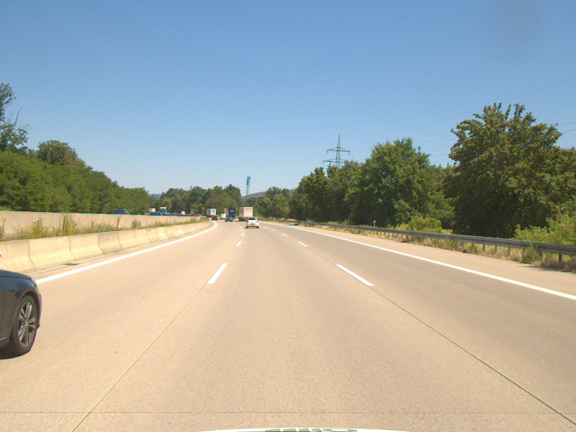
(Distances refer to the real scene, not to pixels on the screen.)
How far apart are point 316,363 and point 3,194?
80257 millimetres

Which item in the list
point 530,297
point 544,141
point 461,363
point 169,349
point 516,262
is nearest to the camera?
point 461,363

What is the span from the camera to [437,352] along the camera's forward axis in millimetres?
6709

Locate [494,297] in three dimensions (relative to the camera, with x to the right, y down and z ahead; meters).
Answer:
(4.01, 1.51, 11.33)

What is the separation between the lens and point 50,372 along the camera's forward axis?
18.7 ft

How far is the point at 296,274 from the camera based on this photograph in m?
15.6

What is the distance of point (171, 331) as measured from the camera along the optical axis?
7.79 metres

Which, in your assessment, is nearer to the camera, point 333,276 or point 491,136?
point 333,276

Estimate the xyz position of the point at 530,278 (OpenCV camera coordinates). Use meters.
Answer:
(6.27, 1.54, 15.11)

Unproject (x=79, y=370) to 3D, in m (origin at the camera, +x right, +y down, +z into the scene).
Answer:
(-2.07, 1.47, 5.76)

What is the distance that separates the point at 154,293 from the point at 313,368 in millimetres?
6413

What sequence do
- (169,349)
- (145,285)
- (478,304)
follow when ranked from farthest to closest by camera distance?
(145,285) > (478,304) > (169,349)

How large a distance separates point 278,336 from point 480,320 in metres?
3.32

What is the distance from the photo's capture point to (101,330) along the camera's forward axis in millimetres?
7840

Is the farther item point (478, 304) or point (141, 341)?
point (478, 304)

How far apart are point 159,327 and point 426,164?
212 feet

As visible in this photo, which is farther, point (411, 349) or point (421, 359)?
point (411, 349)

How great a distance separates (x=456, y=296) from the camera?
38.2 ft

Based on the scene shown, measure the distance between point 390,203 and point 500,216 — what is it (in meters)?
31.2

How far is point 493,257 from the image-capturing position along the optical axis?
22.7m

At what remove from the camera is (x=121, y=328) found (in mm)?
8026

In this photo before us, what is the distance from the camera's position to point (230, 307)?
9850 millimetres

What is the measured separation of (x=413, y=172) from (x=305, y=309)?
60.2 metres
